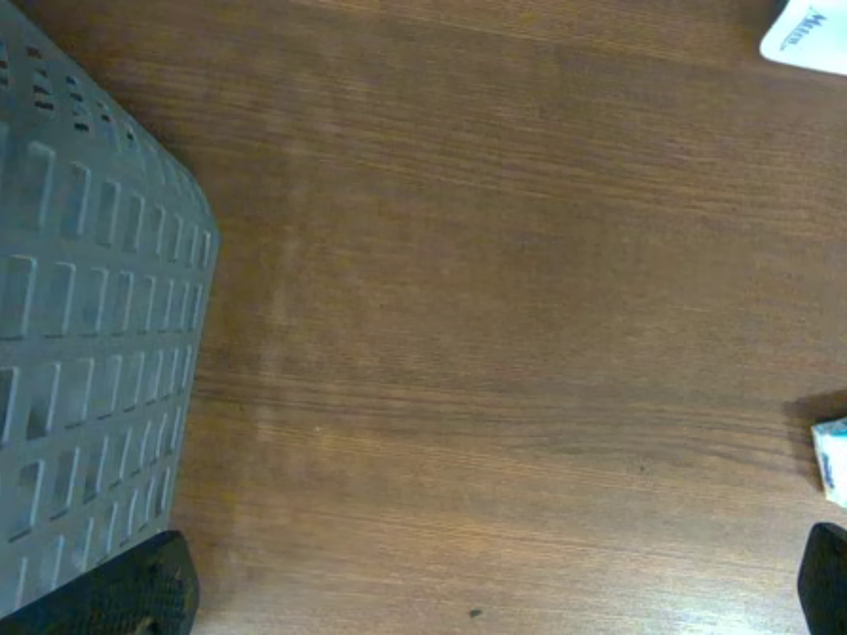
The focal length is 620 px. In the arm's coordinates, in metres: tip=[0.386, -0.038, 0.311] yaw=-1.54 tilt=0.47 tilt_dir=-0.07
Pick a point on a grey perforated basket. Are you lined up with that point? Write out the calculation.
Grey perforated basket: at (59, 230)
Spot straight below the gripper: (478, 399)
Error right in the image ~ -0.151 m
Error up in the image ~ 0.073 m
Image right, in the arm's axes = (cos(yaw), sin(yaw)) = (cos(-1.54), sin(-1.54)) = (0.031, -1.000)
Image up, in the arm's axes = (-sin(yaw), cos(yaw)) = (1.000, 0.031)
Move = error right * image right + error up * image up = -0.151 * (0.031, -1.000) + 0.073 * (1.000, 0.031) = (0.068, 0.153) m
Target = tip + move = (0.386, -0.038) + (0.068, 0.153) = (0.454, 0.115) m
Length of the move = sqrt(0.068**2 + 0.153**2) = 0.167 m
Lined up (within 0.02 m)? 0.167 >= 0.02, so no
